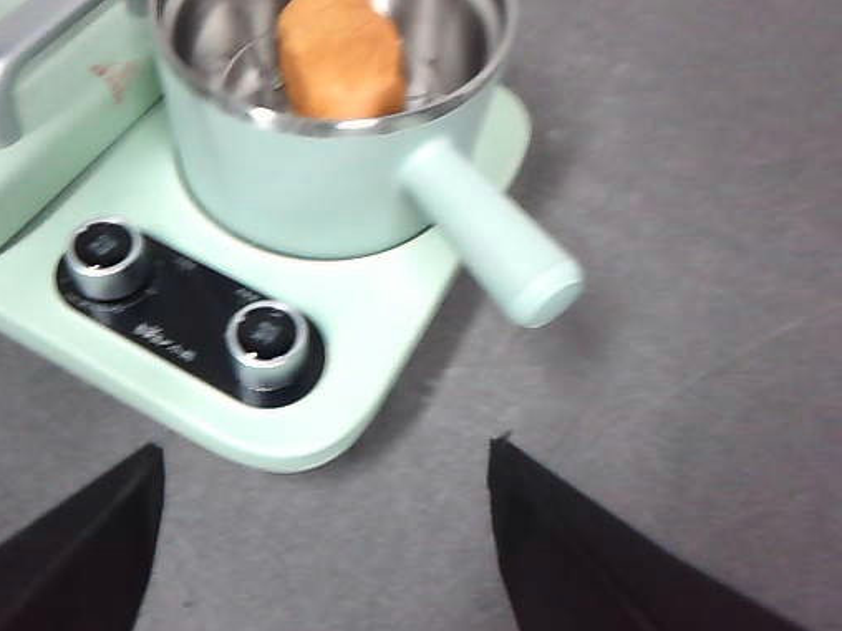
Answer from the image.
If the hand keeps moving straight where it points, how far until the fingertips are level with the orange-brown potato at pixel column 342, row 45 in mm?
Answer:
About 227 millimeters.
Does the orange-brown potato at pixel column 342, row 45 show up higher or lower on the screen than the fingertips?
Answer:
Higher.
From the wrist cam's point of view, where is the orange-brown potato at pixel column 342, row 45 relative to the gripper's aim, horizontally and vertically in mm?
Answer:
Right 7 millimeters / up 53 millimeters.
